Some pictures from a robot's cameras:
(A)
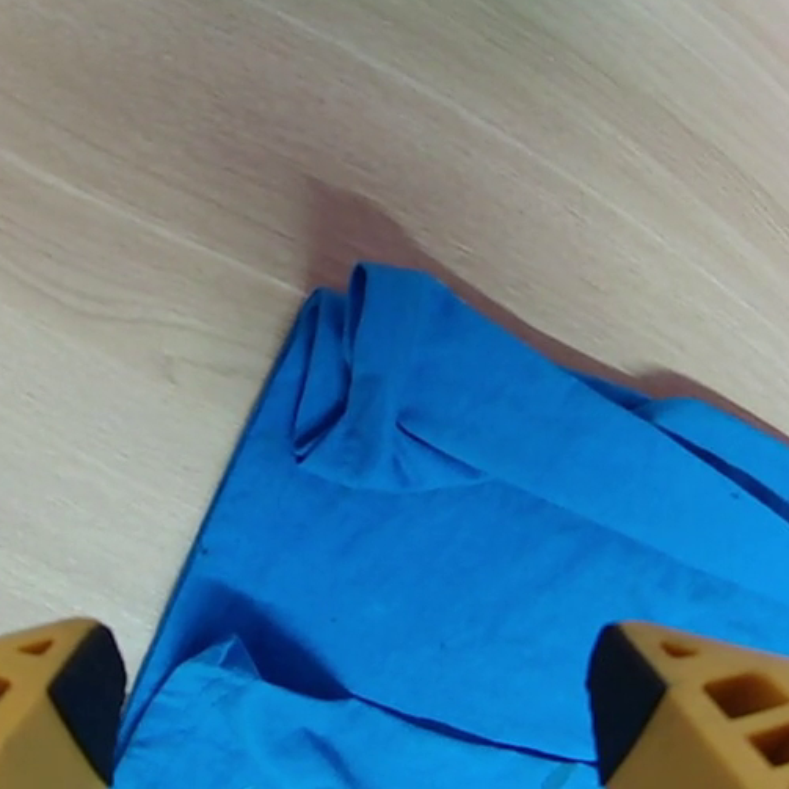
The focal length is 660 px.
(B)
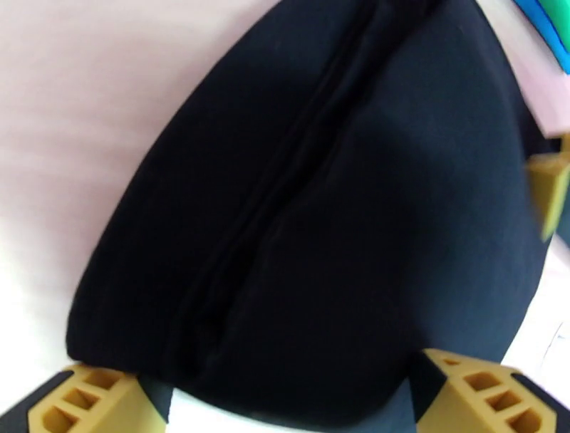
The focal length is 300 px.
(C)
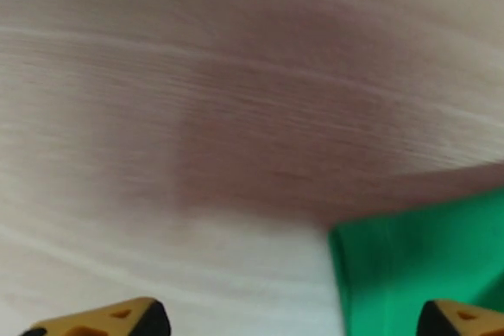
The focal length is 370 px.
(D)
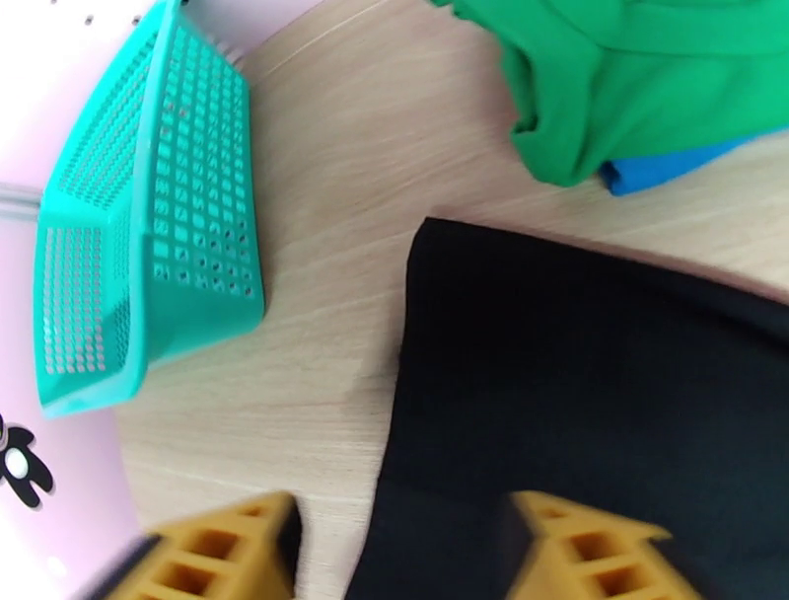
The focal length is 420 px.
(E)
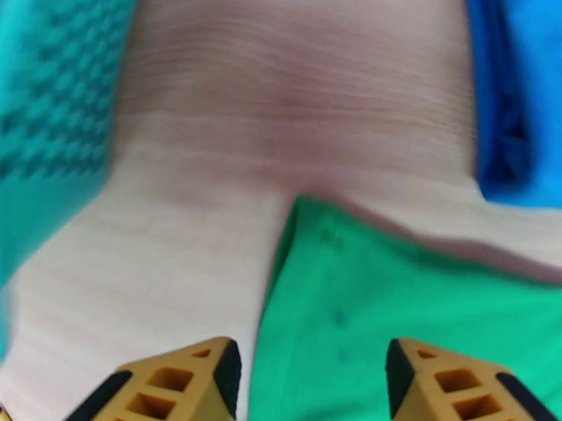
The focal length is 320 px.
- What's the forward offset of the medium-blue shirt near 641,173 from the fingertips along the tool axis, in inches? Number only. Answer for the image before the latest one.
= 3.0
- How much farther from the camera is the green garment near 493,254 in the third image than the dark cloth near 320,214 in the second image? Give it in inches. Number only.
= 1.4
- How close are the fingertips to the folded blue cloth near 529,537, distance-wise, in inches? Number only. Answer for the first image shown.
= 6.3
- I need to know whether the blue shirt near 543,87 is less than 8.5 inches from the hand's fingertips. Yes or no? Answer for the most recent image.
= yes
